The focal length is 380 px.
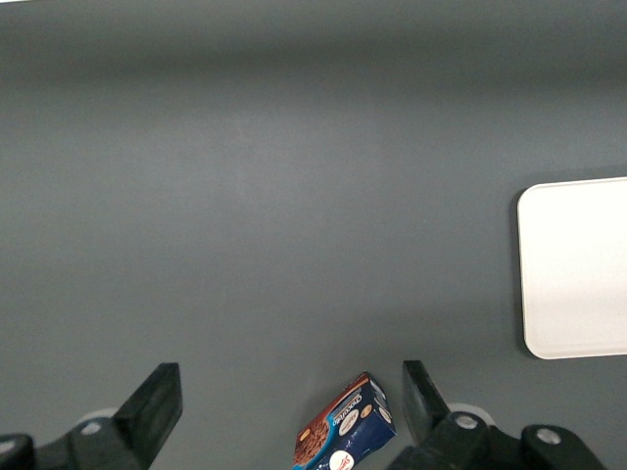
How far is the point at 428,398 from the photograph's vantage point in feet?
0.387

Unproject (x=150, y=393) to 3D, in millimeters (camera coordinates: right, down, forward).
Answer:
(-55, 51, 125)

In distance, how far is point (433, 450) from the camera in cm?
8.6

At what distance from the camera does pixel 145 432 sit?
0.119m

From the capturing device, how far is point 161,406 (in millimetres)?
131

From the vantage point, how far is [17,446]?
9.6 centimetres

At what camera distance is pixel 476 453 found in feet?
0.299

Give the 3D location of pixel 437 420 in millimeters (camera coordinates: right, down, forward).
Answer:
(35, 52, 108)

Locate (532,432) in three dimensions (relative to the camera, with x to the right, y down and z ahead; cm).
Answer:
(5.6, 5.0, 9.7)

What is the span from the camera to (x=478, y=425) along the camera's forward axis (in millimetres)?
101

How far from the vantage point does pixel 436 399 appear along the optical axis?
0.117m

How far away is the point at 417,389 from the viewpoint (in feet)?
0.407
